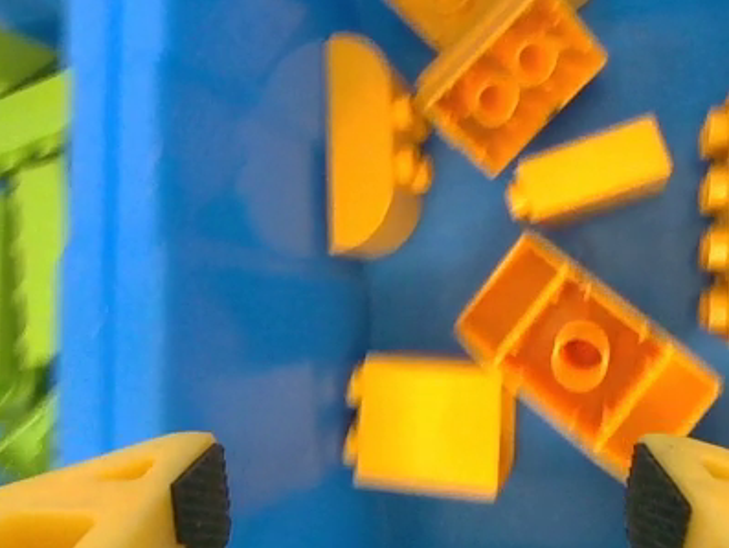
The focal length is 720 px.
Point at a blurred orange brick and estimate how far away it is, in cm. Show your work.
Location: (426, 427)
Endpoints: (424, 493), (441, 358)
Size in pixels = sqrt((441 - 424)^2 + (493 - 358)^2) = 136 px
Physical size: about 3.5 cm
Depth = focal length * physical size / size in pixels = 720 * 3.5 / 136 = 18.5 cm
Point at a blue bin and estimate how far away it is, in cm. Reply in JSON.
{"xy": [105, 129], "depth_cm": 13.6}
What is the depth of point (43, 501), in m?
0.071
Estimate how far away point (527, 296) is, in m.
0.186
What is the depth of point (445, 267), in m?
0.226
